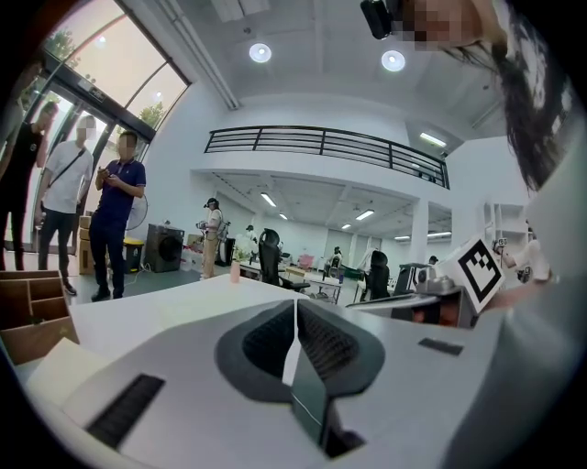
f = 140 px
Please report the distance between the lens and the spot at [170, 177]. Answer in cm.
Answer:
Around 233.8 centimetres
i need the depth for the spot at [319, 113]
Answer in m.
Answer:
Around 2.774 metres
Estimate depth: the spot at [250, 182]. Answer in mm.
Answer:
Around 3954 millimetres
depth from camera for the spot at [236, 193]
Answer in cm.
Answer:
Around 491.8 centimetres
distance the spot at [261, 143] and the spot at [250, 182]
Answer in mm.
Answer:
Around 1387 millimetres
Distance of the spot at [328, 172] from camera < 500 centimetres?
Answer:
Yes
